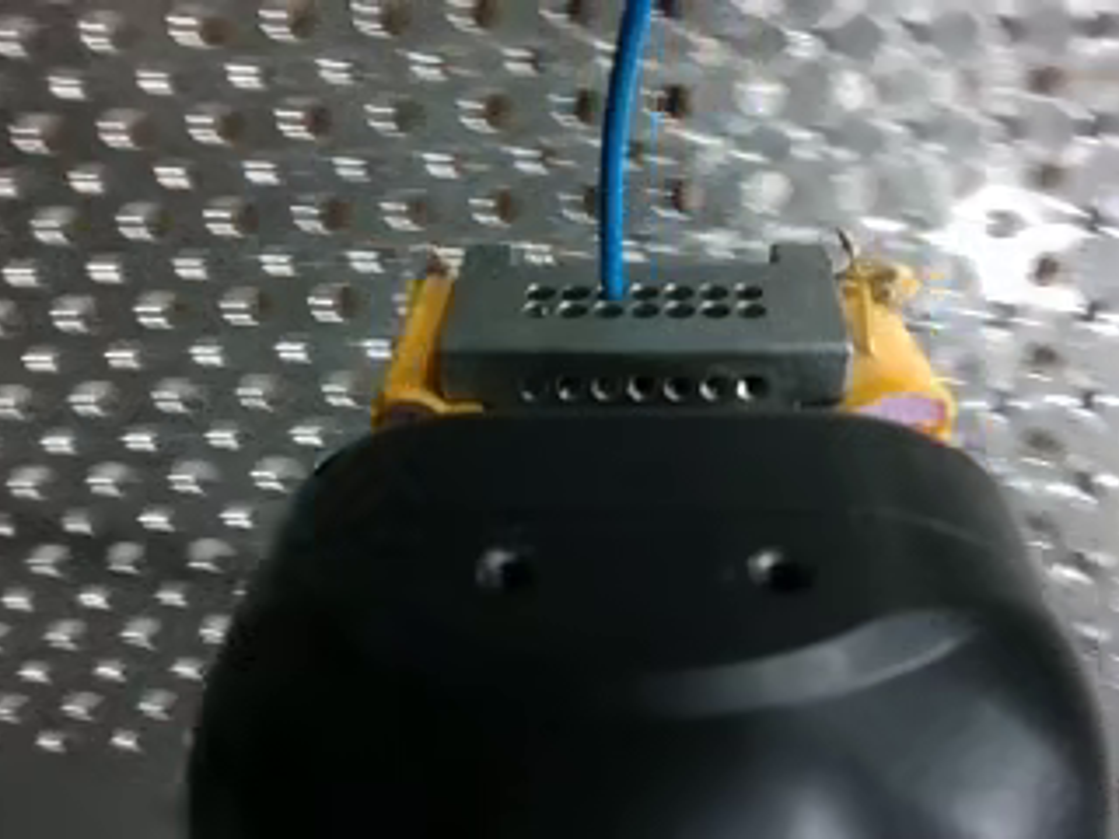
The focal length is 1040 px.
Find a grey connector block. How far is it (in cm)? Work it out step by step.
Pixel: (725, 337)
Edges: (445, 326), (844, 326)
Size in the image = 844 - 445 = 399 px
Real size ≈ 4.6 cm
Depth = focal length · real size / size in the image = 1040 · 4.6 / 399 = 12.0 cm
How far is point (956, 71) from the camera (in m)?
0.225
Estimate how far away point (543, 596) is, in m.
0.075
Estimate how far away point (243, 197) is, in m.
0.236
